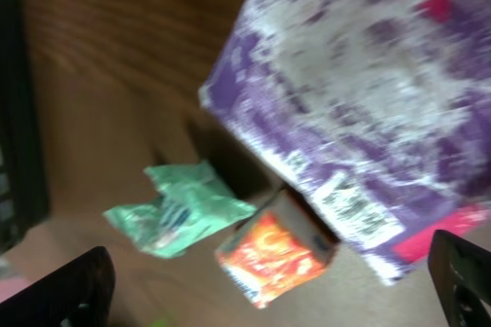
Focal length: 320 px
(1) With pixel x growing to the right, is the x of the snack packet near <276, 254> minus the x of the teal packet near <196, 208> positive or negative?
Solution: Positive.
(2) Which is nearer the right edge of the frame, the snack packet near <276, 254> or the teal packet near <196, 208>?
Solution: The snack packet.
